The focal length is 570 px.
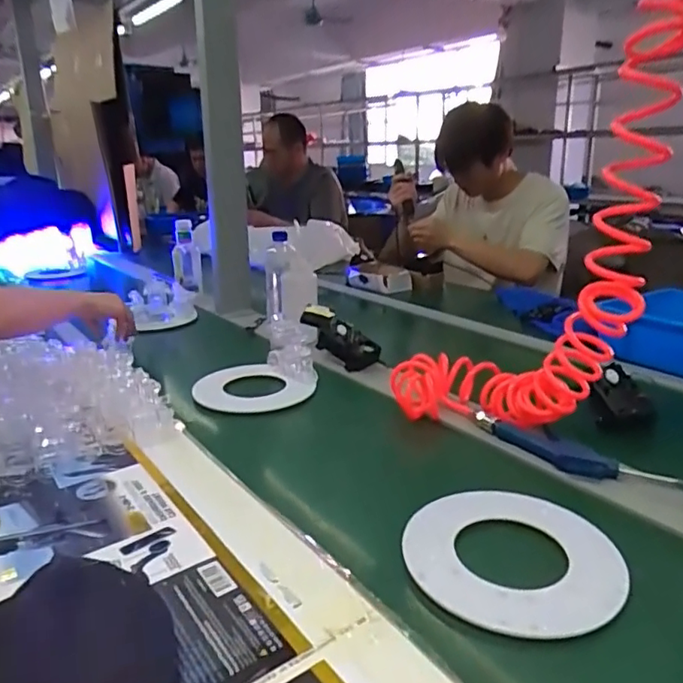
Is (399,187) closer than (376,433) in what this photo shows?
No

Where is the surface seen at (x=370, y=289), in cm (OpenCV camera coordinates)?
(7.9, -14.3, 157.5)

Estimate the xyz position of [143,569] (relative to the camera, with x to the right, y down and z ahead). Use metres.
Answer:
(-0.178, 0.206, 0.516)

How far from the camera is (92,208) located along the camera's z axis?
2.385 metres

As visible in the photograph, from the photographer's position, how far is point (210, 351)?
1.251m

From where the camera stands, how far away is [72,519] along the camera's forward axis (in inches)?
23.29

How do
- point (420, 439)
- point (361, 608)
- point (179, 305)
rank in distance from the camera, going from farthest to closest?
point (179, 305) → point (420, 439) → point (361, 608)

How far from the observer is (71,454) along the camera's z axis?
69.6 cm

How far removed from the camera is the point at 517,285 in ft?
5.290

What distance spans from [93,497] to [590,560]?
1.685 ft

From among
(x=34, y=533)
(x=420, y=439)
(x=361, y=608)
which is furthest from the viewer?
(x=420, y=439)

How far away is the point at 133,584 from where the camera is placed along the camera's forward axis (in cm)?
48.4

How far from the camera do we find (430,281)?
64.60 inches

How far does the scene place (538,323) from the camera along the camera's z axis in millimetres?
1262

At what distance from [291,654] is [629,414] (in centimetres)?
55.8

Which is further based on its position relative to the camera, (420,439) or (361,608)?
(420,439)

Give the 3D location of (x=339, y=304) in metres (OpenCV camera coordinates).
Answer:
(-0.007, -0.111, 1.710)

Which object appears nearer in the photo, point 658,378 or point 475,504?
point 475,504

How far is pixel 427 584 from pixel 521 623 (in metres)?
0.084

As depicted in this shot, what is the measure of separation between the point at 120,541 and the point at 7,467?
211mm

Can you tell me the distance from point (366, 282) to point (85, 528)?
113.1 cm

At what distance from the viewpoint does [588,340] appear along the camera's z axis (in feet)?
2.333

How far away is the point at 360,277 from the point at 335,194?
2.987 ft
